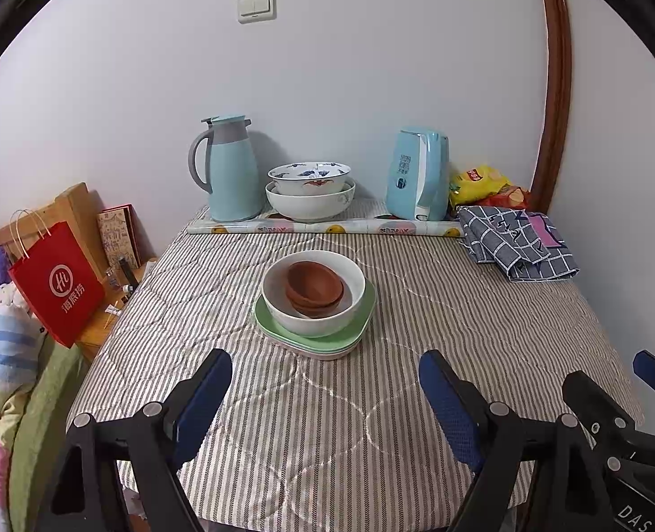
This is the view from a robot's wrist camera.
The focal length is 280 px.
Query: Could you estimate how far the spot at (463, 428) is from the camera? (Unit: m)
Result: Roughly 0.068 m.
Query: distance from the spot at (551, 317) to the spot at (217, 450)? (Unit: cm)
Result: It comes to 52.6 cm.
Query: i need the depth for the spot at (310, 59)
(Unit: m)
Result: Roughly 0.512 m from the viewpoint.
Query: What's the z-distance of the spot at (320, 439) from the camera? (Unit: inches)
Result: The spot at (320, 439) sits about 9.3 in away.
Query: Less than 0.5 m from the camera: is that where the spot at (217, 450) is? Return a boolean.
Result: true
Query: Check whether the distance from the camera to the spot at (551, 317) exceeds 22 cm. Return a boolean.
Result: true
